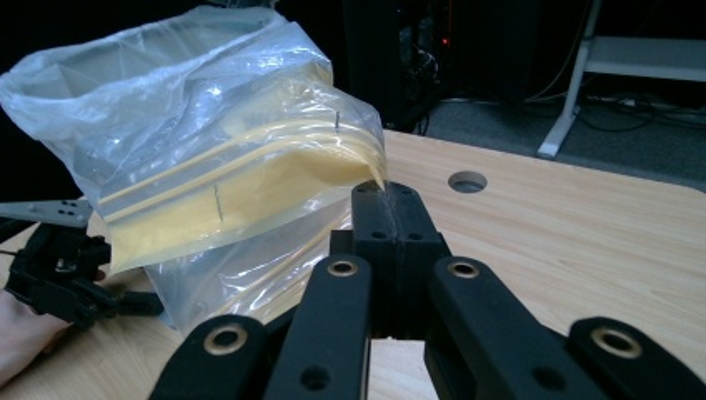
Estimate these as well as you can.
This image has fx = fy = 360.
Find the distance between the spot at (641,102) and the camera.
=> Roughly 1.69 m.
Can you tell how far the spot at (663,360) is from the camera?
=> 0.05 m or so.
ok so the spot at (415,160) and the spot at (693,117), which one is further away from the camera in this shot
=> The spot at (693,117) is the more distant one.
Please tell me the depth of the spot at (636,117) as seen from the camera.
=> Looks like 1.65 m.
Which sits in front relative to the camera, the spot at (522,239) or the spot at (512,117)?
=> I'd say the spot at (522,239).
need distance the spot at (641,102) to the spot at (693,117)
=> Around 0.20 m.
